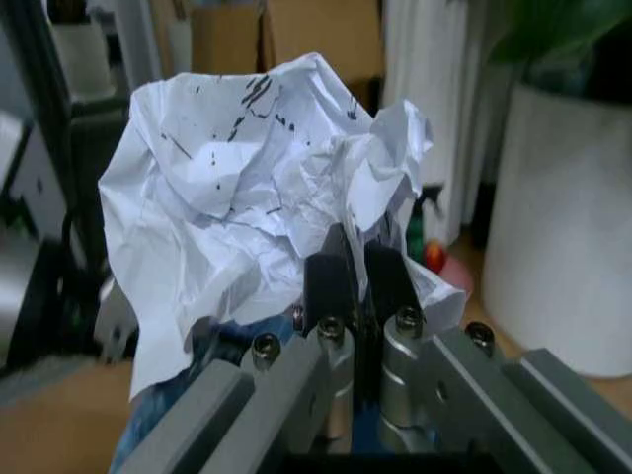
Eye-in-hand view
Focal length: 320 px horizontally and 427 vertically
[INFO] pixel [447, 232] camera distance (mm): 1011
[INFO] point-to-point distance pixel [447, 232]–pixel [529, 177] (mm): 403
[INFO] pixel [364, 18] → pixel [363, 70] length (mm): 108
[INFO] pixel [536, 165] / pixel [444, 118] distance (mm): 271
[INFO] pixel [444, 118] depth from viewpoint (mm): 819
[INFO] range to pixel [364, 18] (mm): 875
